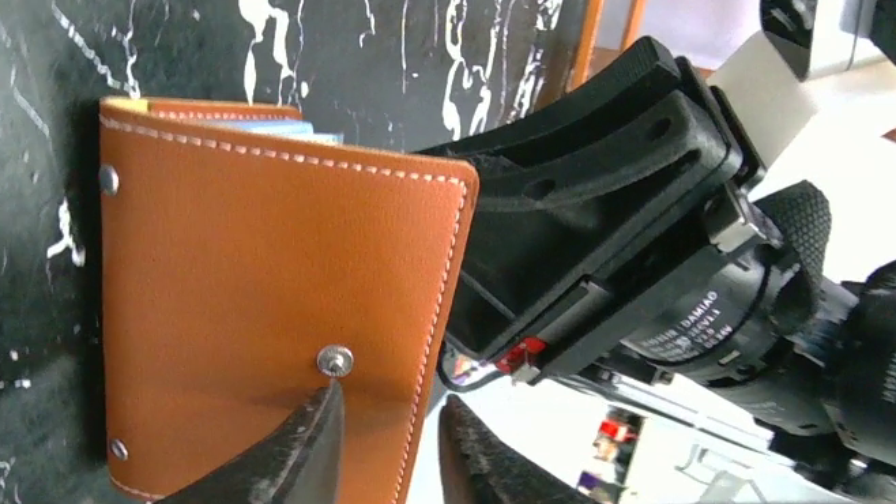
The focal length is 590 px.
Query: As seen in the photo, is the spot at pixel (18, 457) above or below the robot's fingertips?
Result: below
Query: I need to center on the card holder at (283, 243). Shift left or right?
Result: left
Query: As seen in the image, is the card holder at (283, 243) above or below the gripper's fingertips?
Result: above
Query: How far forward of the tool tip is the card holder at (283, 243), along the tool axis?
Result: 0.016 meters
